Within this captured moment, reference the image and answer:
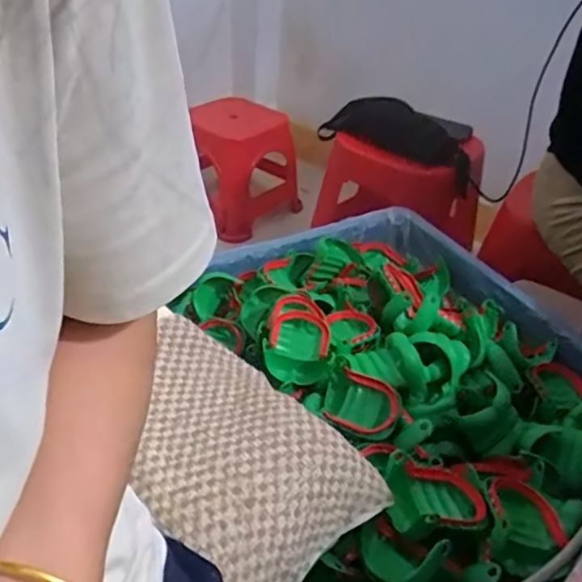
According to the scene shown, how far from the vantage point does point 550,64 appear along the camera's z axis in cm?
114.5

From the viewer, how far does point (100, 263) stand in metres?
0.277

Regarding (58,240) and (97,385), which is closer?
(58,240)

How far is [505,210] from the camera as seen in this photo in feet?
3.999

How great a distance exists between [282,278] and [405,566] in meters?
0.498

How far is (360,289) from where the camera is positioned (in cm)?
94.6

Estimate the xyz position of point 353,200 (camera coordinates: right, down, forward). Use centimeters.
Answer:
(13.8, -19.9, 128.7)

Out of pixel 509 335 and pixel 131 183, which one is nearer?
pixel 131 183

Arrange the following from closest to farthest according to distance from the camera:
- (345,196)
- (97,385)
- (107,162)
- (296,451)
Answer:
(107,162), (97,385), (296,451), (345,196)

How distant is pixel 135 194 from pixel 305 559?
0.363 meters

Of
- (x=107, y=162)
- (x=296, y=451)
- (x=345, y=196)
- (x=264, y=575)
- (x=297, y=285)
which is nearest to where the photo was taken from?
(x=107, y=162)

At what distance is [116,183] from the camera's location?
0.854 ft

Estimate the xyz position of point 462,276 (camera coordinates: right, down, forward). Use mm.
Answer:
(274, -23, 931)

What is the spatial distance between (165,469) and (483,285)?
57.4 centimetres

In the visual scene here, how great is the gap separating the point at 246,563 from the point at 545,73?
42.93 inches

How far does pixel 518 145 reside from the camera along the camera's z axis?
1.205 meters

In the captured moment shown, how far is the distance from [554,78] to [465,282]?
0.473 m

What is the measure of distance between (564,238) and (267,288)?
1.351ft

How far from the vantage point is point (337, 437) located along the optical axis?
54.3 cm

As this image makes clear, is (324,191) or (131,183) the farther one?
(324,191)

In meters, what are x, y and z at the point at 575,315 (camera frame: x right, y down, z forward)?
(0.509, 0.044, 1.044)

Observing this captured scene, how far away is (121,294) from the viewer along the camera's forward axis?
0.296 meters

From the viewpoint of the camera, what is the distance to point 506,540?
567 mm
